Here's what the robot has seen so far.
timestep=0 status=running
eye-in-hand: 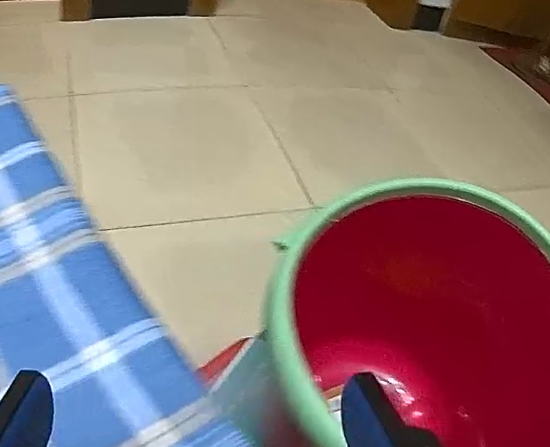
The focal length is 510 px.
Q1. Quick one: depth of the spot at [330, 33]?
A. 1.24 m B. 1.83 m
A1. B. 1.83 m

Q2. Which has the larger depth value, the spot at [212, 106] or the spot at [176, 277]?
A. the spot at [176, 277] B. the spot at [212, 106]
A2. B. the spot at [212, 106]

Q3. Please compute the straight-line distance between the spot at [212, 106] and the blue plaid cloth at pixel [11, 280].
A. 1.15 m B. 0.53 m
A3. A. 1.15 m

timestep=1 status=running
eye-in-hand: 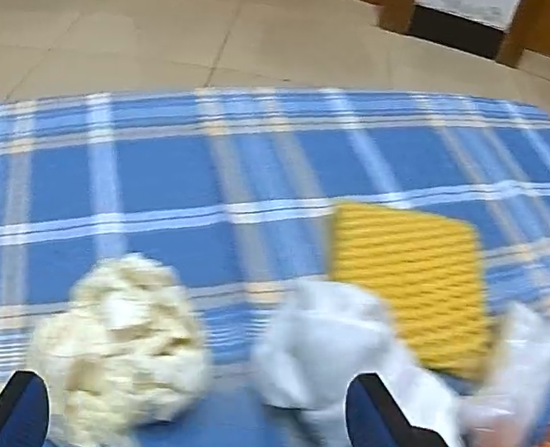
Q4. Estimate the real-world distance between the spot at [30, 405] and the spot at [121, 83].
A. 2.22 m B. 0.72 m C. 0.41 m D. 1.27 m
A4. D. 1.27 m

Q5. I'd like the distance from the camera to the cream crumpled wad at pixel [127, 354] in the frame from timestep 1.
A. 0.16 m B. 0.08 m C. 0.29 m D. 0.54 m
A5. A. 0.16 m

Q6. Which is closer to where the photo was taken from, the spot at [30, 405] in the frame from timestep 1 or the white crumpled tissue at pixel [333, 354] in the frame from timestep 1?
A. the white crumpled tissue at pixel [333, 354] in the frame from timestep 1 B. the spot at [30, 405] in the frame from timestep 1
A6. B. the spot at [30, 405] in the frame from timestep 1

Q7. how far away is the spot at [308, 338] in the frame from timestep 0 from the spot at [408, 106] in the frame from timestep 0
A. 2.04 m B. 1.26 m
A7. B. 1.26 m

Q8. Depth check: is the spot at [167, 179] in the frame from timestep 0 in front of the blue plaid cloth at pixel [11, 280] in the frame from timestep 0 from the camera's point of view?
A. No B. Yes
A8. A. No

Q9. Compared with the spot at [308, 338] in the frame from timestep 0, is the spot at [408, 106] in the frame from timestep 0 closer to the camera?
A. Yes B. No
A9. B. No

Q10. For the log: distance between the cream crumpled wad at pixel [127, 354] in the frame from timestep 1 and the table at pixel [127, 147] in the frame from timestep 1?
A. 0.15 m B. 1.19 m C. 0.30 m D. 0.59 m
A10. A. 0.15 m

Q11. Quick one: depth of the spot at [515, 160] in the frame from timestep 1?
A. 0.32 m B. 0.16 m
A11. A. 0.32 m

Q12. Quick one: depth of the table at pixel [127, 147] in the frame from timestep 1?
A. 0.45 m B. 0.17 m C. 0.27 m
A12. C. 0.27 m

